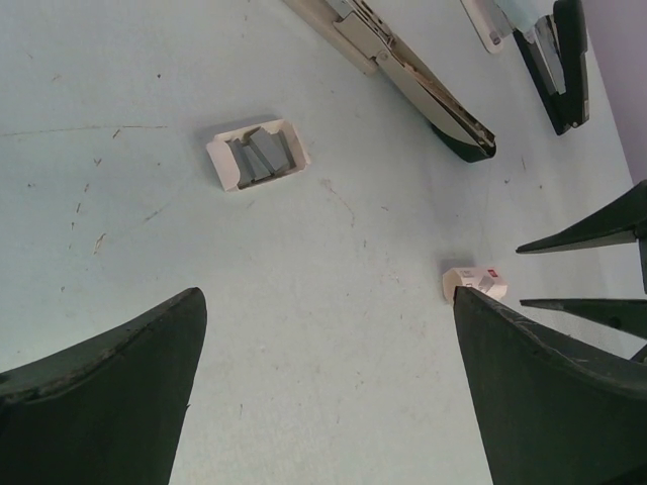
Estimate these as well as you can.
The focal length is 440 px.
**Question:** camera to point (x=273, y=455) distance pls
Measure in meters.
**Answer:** 0.250m

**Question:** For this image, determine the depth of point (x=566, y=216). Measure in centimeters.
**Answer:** 51.6cm

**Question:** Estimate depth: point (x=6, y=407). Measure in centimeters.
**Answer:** 5.9cm

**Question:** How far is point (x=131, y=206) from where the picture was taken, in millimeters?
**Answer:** 232mm

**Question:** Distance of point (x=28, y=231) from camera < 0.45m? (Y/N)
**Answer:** Y

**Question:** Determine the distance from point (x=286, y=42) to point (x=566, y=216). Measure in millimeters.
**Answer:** 395mm

